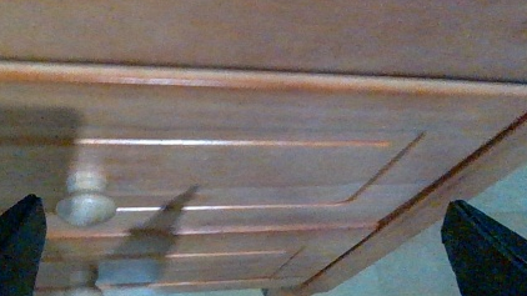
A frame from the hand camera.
the round knob @ (86, 206) horizontal side vs hand	Left
axial distance tip to the round knob @ (86, 206)	0.079 meters
